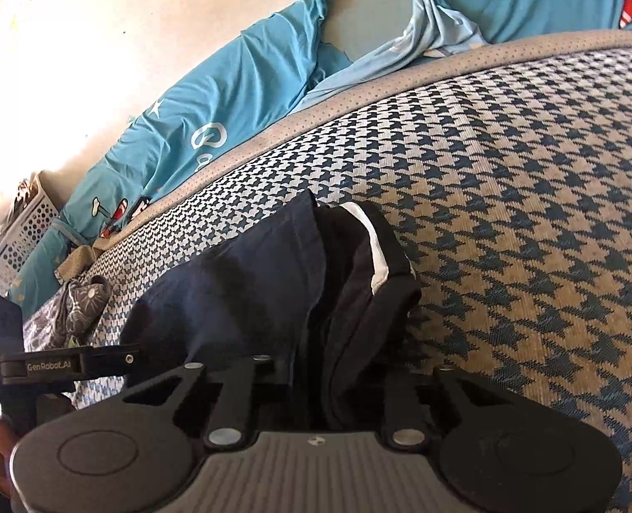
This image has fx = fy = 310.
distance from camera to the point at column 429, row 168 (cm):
23
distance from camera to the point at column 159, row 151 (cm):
51
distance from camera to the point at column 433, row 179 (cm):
22
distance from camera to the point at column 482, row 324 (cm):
14
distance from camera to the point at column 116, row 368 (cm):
15
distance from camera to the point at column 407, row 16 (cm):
30
